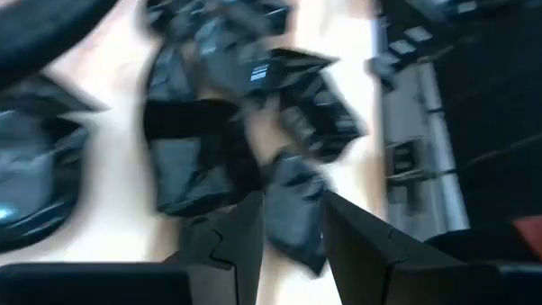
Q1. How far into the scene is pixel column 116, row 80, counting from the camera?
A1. 229 mm

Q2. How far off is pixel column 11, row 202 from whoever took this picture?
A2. 159 mm

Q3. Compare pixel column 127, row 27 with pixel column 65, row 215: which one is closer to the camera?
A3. pixel column 65, row 215

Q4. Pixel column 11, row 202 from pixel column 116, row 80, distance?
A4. 113 mm

